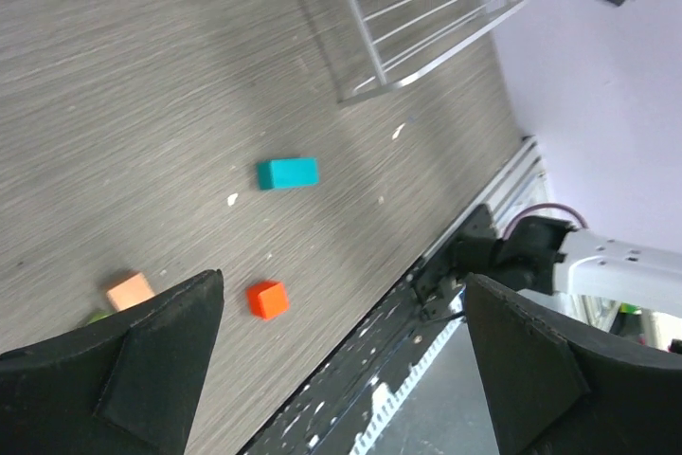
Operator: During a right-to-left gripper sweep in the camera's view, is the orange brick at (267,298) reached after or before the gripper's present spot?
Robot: After.
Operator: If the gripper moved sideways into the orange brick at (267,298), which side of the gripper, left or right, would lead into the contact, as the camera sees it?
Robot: Left.
